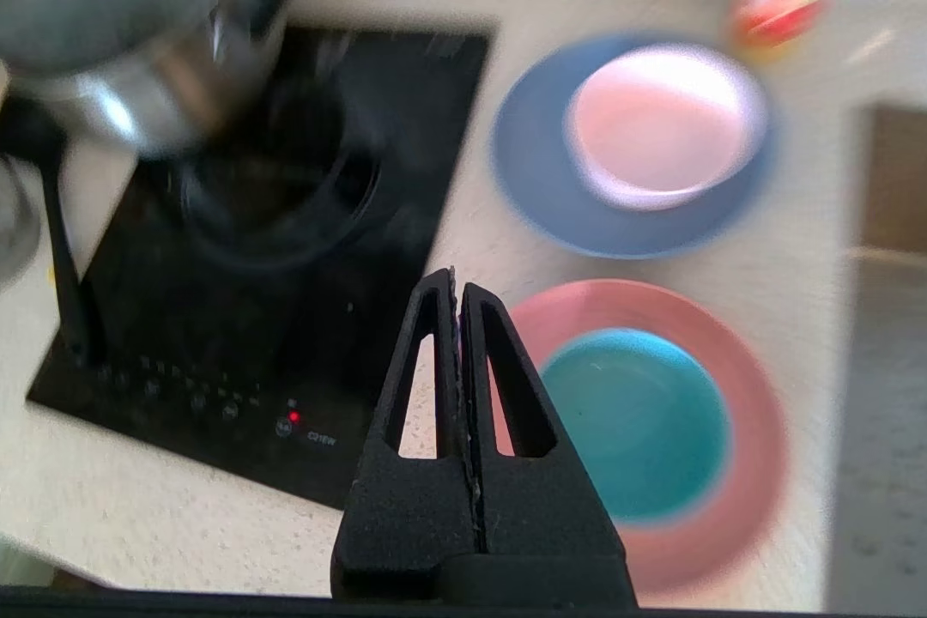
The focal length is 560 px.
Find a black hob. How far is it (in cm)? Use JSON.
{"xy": [261, 258], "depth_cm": 45.9}
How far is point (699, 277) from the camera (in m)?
0.381
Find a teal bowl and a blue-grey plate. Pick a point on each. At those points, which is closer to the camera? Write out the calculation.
Teal bowl: at (634, 396), depth ~ 35.2 cm
Blue-grey plate: at (600, 230), depth ~ 39.1 cm
Depths: 35.2 < 39.1
Answer: teal bowl
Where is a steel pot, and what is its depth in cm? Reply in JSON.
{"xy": [142, 69], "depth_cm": 37.8}
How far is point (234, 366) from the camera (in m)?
0.434
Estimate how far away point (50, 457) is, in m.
0.449
